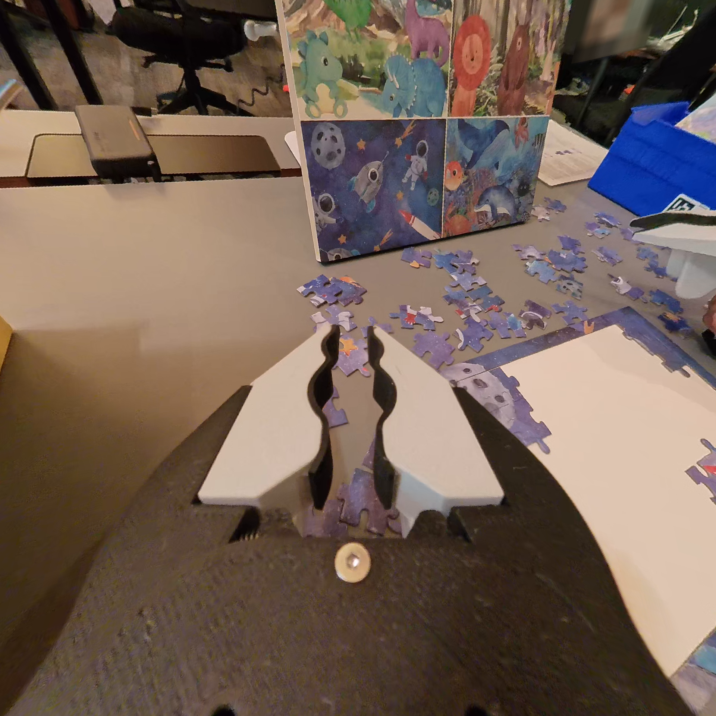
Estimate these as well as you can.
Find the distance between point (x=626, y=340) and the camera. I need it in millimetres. 300 mm
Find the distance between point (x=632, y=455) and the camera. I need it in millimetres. 227 mm
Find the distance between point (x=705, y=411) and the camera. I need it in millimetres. 263 mm
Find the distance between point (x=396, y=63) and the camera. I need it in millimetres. 251 mm
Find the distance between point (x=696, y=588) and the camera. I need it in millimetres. 182 mm
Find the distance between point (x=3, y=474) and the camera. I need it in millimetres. 162 mm
